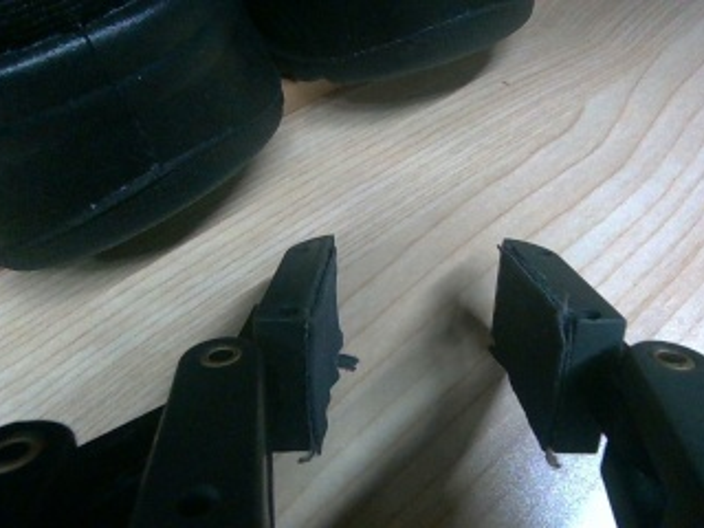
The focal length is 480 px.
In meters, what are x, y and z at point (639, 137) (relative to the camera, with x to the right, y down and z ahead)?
(0.085, -0.038, 0.137)

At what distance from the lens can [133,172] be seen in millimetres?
85

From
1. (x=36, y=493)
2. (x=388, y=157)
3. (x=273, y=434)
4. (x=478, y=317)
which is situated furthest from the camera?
(x=388, y=157)

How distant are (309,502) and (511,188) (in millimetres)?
91

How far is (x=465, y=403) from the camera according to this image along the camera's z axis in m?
0.101

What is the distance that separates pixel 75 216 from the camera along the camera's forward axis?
0.280ft

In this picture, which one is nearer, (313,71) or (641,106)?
(313,71)

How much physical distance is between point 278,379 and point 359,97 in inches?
3.88

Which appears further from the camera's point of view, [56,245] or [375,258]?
[375,258]

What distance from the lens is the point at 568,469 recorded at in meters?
0.095

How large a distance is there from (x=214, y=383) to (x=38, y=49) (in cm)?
5.4

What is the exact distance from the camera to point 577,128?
0.138 meters

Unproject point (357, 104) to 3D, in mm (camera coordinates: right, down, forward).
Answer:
(2, -47, 141)

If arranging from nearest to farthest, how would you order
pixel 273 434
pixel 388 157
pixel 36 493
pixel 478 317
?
1. pixel 36 493
2. pixel 273 434
3. pixel 478 317
4. pixel 388 157

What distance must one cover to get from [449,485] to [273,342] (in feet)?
0.166

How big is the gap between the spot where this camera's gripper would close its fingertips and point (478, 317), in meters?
0.015

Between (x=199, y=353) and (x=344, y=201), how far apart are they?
6.7 cm

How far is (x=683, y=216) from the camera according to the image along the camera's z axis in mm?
124

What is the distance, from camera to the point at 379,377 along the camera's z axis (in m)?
0.103

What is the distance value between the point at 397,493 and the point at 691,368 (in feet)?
0.188

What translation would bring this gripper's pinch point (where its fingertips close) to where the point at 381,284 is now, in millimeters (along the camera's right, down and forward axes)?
(-8, -2, 2)

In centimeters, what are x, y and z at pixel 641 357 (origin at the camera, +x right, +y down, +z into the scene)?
(4.0, 1.3, 6.4)

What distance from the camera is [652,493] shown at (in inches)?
2.32

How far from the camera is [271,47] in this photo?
11.8cm

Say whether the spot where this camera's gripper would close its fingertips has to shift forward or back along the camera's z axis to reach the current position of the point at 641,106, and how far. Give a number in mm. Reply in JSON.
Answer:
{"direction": "forward", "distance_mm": 31}

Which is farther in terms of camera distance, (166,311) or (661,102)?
(661,102)

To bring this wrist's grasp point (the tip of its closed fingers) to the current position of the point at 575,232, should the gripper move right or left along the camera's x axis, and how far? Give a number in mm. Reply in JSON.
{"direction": "right", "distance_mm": 43}
